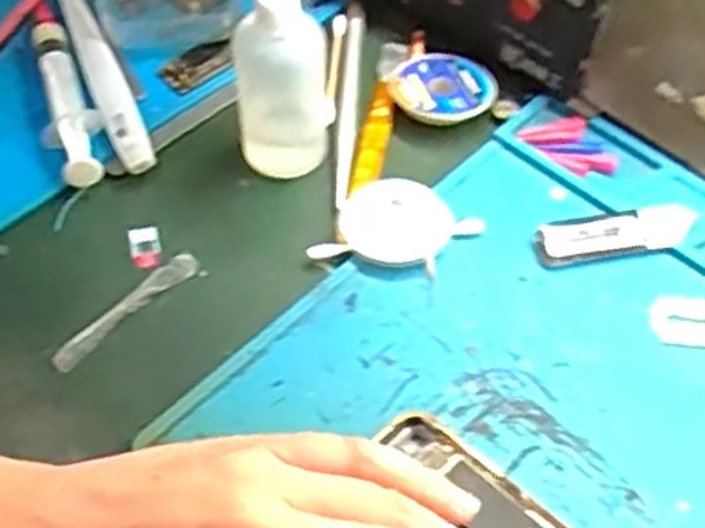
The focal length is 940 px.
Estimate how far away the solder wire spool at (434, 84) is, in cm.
42.5
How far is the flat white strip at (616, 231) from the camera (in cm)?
38.3
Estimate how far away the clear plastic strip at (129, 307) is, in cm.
35.8
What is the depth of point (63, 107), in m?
0.397
